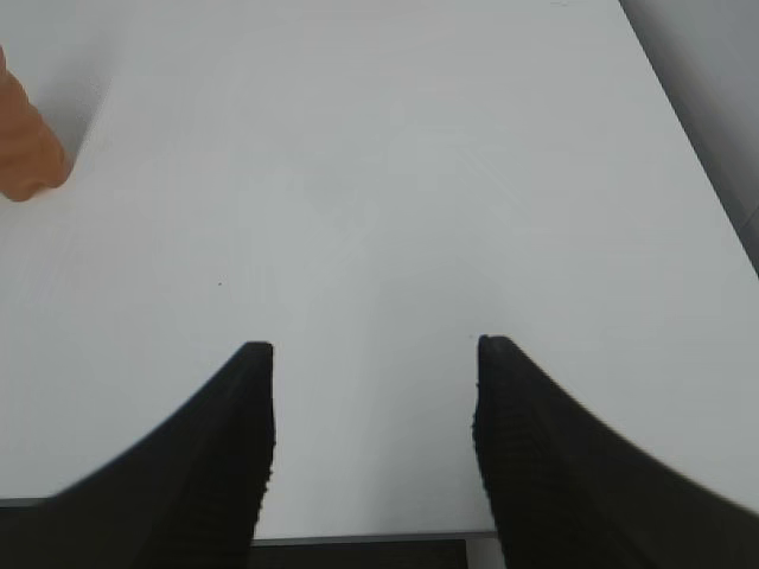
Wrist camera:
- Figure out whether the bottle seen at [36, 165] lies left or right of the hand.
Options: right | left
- left
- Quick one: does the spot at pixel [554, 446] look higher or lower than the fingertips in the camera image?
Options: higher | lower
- lower
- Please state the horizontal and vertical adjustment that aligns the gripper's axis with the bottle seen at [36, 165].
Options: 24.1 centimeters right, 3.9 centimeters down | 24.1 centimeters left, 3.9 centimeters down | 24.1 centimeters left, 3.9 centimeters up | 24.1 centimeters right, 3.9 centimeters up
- 24.1 centimeters left, 3.9 centimeters down
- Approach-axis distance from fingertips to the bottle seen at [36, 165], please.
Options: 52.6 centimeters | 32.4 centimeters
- 32.4 centimeters
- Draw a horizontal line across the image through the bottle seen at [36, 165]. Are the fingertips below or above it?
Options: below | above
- below
